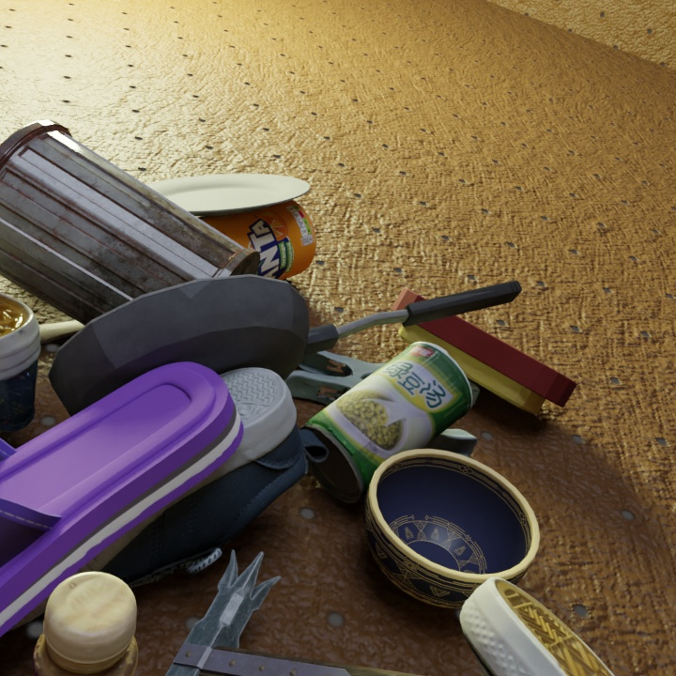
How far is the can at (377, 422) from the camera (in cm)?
62.9
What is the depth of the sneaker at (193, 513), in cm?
51.3
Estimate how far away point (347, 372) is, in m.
0.678
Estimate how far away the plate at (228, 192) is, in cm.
80.8
